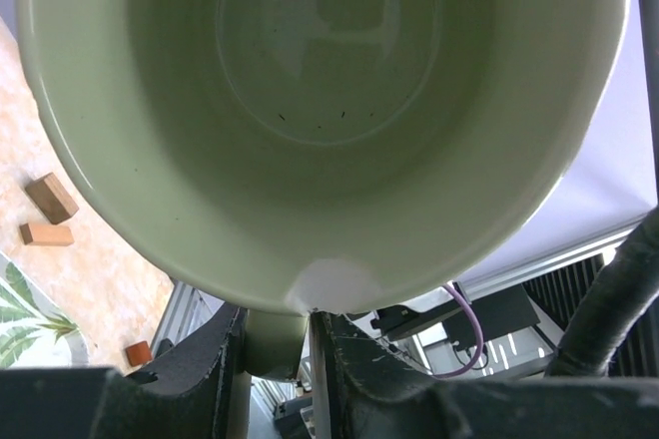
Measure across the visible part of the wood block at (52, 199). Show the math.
Actual span ≈ 6.1 cm
Endpoints: (37, 180), (68, 219)
Apparent span = sqrt((68 - 37)^2 + (219 - 180)^2) = 50 px
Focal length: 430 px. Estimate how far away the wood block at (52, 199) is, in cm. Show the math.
Distance from the camera = focal length * actual span / apparent span = 430 * 6.1 / 50 = 52.5 cm
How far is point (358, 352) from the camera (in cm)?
8.7
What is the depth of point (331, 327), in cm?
10.2
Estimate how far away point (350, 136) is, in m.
0.132
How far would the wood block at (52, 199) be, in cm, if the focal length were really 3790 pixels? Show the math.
Distance from the camera = focal length * actual span / apparent span = 3790 * 6.1 / 50 = 462.4 cm
